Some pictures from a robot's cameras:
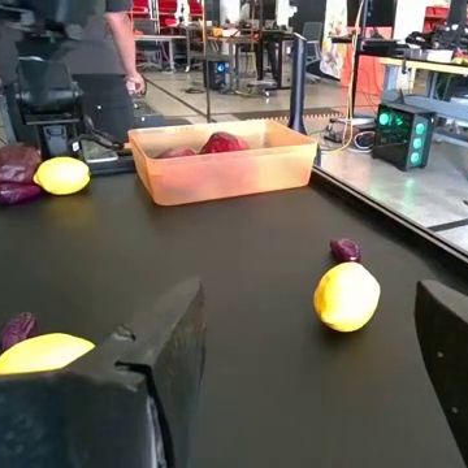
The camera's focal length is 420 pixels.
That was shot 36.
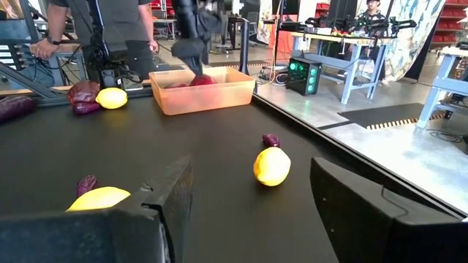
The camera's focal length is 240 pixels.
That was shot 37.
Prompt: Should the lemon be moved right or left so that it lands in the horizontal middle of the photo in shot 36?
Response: right

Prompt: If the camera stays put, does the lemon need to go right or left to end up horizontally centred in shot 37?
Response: right

